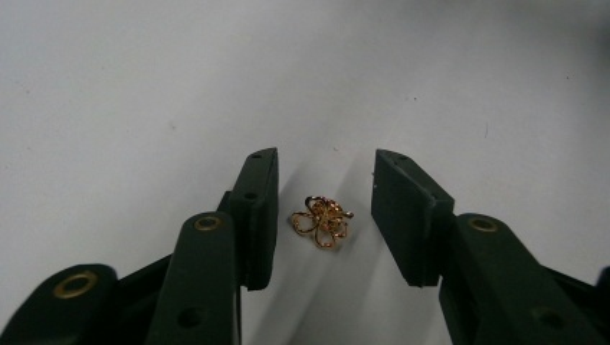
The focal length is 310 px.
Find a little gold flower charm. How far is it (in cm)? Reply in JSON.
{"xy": [321, 220], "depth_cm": 10.6}
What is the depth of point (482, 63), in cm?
15.3
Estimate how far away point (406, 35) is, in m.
0.16
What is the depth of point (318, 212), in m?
0.11
